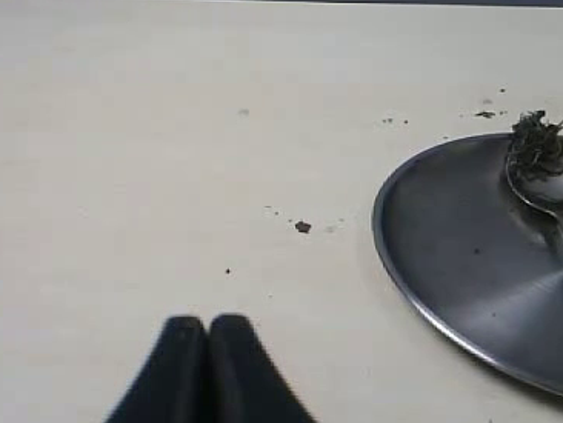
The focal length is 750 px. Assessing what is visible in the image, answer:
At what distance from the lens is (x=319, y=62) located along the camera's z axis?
57.6 cm

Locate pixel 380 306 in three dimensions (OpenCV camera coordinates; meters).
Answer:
(0.047, 0.045, 0.372)

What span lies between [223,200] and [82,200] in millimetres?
81

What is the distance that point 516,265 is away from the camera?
0.400m

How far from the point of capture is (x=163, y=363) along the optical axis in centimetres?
9.8

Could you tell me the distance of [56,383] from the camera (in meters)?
0.323

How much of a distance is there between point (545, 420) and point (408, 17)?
40.6cm

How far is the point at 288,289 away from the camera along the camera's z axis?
0.378m

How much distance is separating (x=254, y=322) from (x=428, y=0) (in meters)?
0.684

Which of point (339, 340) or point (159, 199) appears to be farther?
point (159, 199)

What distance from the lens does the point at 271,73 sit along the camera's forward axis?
0.559 m

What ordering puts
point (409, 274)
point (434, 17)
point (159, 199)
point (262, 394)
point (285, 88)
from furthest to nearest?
point (434, 17), point (285, 88), point (159, 199), point (409, 274), point (262, 394)

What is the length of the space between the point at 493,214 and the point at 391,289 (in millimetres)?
87

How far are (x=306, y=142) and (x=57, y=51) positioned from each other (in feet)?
0.734

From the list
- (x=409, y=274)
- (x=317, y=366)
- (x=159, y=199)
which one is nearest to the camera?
(x=317, y=366)

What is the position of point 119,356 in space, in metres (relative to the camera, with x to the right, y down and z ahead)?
(-0.073, 0.065, 0.337)

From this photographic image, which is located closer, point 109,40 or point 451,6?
point 109,40

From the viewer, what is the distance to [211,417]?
0.095 m

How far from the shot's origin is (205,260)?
391 mm

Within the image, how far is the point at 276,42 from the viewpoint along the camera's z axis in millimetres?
602

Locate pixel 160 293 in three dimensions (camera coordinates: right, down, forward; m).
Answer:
(-0.059, 0.040, 0.370)

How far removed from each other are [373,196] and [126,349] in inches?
6.90

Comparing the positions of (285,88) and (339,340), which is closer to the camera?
(339,340)
